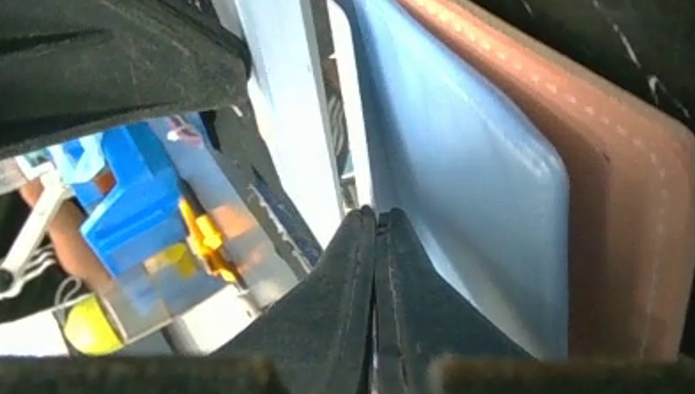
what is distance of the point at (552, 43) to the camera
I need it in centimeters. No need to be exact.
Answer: About 9 cm.
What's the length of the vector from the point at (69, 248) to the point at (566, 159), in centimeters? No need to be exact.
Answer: About 161 cm.
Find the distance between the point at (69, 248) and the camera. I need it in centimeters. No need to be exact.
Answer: About 159 cm.
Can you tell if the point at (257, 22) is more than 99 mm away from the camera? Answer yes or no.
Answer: Yes.
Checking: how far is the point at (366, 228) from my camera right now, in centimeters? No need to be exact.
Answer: About 13 cm.
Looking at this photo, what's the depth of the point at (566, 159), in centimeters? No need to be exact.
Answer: About 9 cm.
